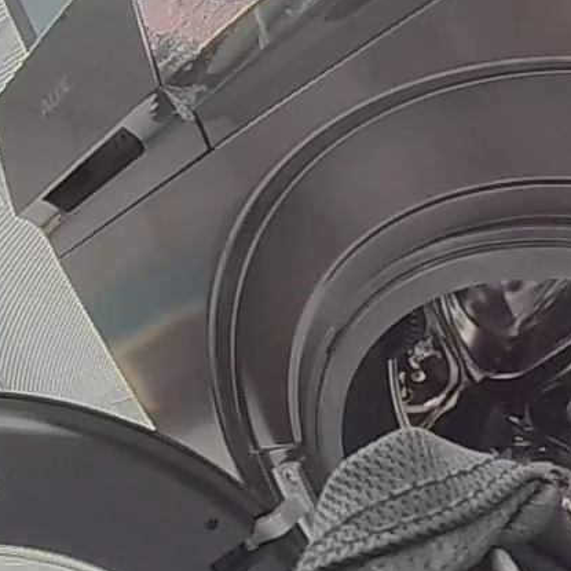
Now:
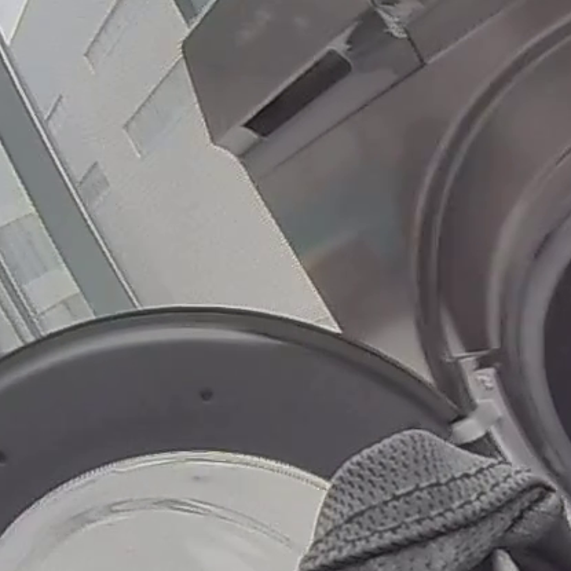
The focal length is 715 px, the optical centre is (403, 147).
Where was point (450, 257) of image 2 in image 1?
[248, 347]
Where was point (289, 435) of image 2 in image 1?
[79, 532]
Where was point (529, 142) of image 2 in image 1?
[318, 234]
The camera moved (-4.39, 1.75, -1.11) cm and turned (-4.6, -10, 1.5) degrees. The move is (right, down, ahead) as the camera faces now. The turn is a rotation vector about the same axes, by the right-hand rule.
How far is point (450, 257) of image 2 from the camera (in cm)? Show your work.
Match in image 1: (248, 347)
Lens distortion: too large to triangulate
Estimated depth ≈ 42.7 cm
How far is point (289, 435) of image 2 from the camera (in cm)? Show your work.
Match in image 1: (79, 532)
Lens distortion: too large to triangulate
Estimated depth ≈ 40.5 cm
